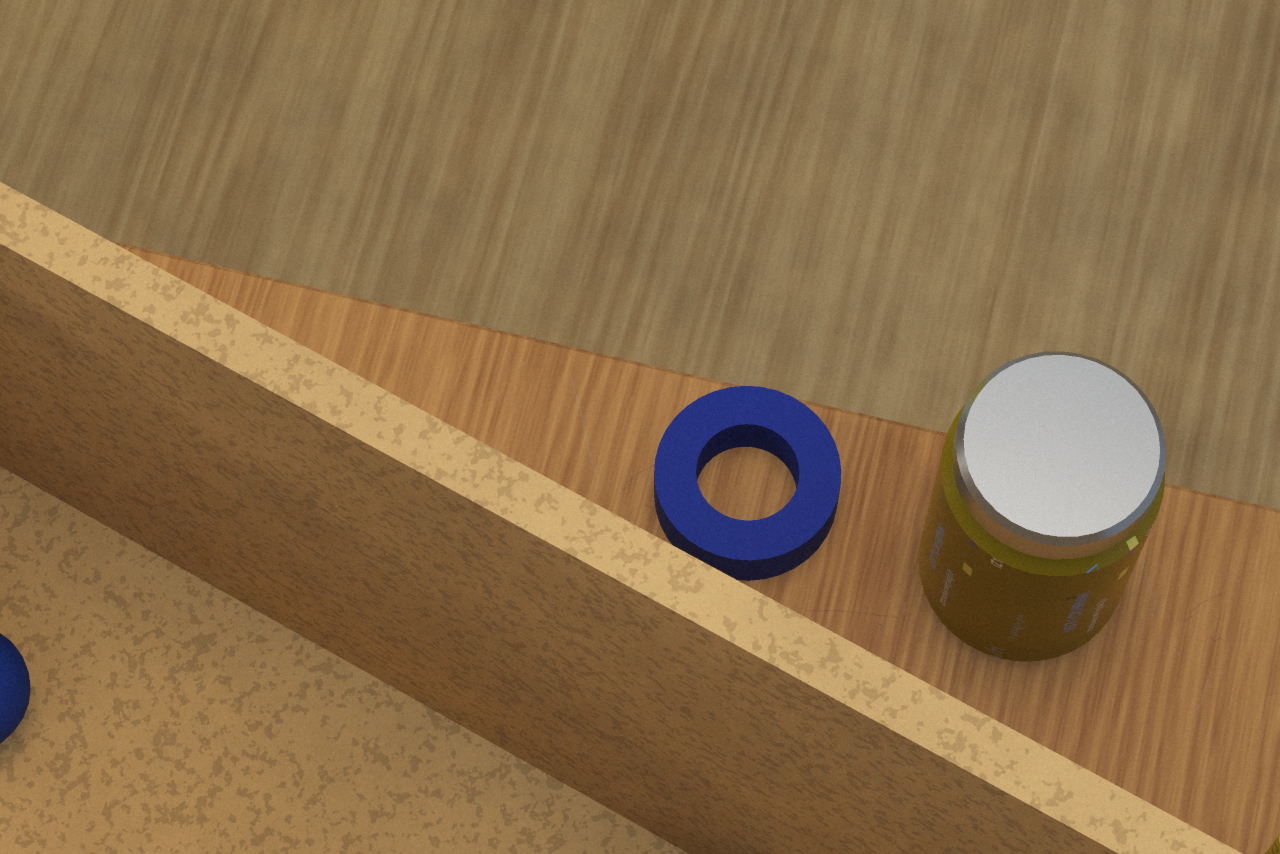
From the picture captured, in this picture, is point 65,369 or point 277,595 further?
point 277,595

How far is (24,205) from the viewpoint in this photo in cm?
74.7

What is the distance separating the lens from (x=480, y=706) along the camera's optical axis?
2.911ft

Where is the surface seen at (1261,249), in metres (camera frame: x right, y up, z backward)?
(0.364, 0.104, -1.771)

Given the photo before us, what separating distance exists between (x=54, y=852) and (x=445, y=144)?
942 mm

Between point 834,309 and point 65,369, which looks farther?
point 834,309

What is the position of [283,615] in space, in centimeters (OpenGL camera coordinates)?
(-10.9, -5.7, -92.2)

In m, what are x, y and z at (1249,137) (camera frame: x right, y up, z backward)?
(0.363, 0.172, -1.799)

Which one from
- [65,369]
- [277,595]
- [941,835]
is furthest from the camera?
[277,595]

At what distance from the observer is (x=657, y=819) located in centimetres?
89.0

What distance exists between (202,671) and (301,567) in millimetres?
86

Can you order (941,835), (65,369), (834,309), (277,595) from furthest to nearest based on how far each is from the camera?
(834,309) > (277,595) > (65,369) > (941,835)

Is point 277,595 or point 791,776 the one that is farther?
point 277,595

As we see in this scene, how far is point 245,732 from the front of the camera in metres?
0.921

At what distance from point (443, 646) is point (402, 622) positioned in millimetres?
13

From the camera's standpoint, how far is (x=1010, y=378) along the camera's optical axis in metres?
0.853

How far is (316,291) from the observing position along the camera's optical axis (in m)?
0.980

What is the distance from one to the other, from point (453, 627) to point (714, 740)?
0.086 metres

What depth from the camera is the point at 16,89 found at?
1.814 meters

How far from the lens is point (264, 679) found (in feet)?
3.042

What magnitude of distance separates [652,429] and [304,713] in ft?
0.467

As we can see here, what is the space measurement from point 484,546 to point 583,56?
1106 millimetres

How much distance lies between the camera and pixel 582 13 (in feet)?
6.011
